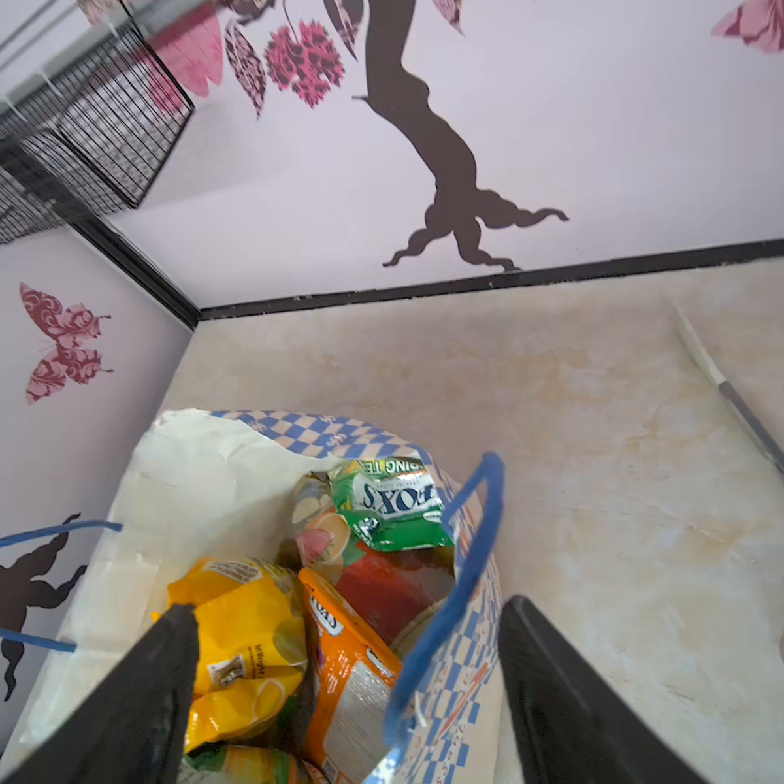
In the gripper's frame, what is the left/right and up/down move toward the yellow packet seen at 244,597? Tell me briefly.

You'd move 0.075 metres to the left and 0.180 metres down.

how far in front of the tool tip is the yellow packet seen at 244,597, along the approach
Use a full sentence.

The yellow packet seen at 244,597 lies ahead of the gripper tips, along the gripper axis, by 0.149 metres.

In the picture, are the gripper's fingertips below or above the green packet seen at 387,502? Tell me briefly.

In the picture, the gripper's fingertips are below the green packet seen at 387,502.

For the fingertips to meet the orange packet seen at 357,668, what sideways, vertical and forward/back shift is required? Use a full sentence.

The fingertips will meet the orange packet seen at 357,668 after a gripper-frame move of 0.005 metres to the right, 0.208 metres down and 0.121 metres forward.

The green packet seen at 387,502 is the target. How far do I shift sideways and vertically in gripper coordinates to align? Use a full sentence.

Move the gripper 0.030 metres to the right and 0.160 metres down.

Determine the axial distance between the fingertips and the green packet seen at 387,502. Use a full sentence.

The green packet seen at 387,502 lies ahead of the gripper tips, along the gripper axis, by 0.219 metres.

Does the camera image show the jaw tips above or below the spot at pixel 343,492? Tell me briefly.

The jaw tips appear below the spot at pixel 343,492 in the camera image.

